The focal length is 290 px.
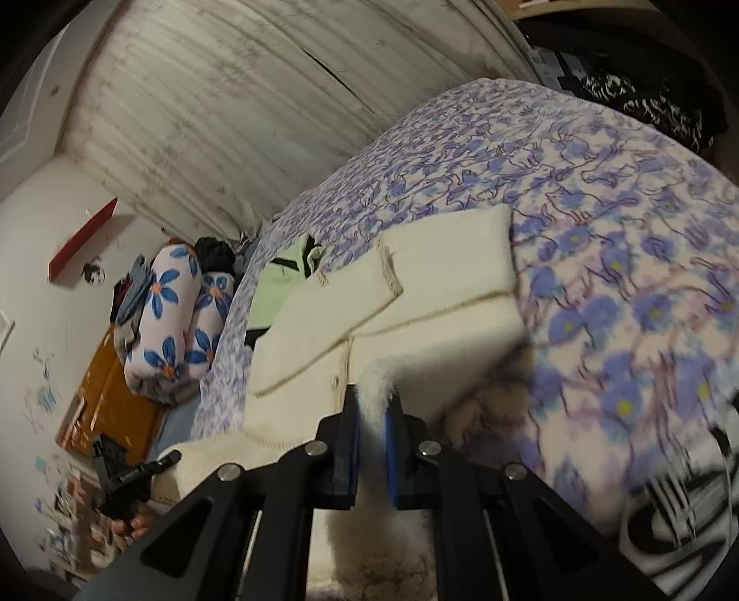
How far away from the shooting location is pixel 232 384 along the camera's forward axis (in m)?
0.716

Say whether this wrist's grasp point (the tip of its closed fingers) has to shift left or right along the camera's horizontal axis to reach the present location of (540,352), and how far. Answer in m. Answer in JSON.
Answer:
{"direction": "right", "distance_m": 0.168}

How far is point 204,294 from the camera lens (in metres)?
1.119

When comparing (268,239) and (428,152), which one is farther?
(268,239)

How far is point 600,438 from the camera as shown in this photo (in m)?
0.148

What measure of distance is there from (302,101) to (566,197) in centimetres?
134.8

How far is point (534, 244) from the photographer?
32.2 cm

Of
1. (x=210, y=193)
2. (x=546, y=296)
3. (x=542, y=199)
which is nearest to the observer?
(x=546, y=296)

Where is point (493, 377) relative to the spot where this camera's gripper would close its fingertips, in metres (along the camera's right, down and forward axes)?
(0.125, 0.025, 0.138)

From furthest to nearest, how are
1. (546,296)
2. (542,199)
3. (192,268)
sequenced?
(192,268)
(542,199)
(546,296)

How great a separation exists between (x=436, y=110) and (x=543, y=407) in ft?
3.639

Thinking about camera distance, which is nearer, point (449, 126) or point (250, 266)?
point (449, 126)

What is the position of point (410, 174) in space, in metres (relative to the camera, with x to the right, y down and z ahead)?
(0.107, -0.385, 0.688)

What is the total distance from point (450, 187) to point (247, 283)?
0.934 metres

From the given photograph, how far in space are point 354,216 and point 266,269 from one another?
34.8cm

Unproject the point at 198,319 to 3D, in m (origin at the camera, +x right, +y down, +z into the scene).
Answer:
(-0.722, 0.006, 1.033)

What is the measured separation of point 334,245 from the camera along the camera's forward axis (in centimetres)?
74.4

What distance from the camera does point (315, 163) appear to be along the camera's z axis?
1.386 metres

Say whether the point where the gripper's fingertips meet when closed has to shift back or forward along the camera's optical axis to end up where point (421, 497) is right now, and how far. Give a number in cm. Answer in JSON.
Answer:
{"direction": "back", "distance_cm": 6.7}

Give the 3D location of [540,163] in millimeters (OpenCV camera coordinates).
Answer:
(304, -275, 384)

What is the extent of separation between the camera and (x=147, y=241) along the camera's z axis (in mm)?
1460

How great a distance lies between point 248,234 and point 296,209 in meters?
0.500

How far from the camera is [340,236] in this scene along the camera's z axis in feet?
2.484

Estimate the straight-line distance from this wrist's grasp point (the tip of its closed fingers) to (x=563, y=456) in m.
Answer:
0.172

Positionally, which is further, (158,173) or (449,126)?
(158,173)

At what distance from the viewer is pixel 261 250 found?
1.305m

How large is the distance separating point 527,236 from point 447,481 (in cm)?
37.3
